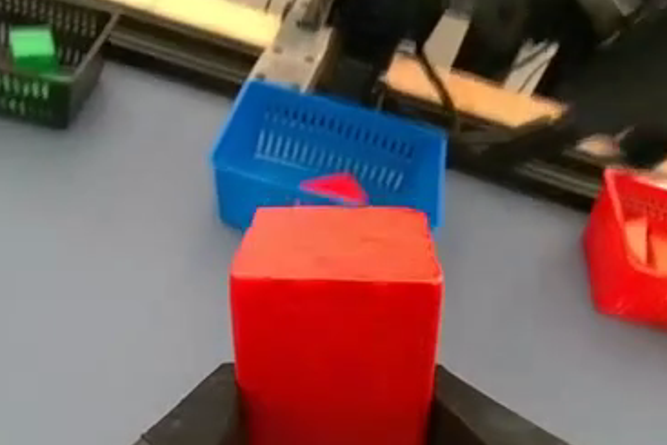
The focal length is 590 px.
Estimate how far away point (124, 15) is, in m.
0.533
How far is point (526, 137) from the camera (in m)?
0.478
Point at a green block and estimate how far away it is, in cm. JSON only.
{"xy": [29, 39], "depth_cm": 45.1}
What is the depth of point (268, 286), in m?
0.084
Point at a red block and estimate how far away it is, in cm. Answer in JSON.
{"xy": [337, 284], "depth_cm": 8.2}
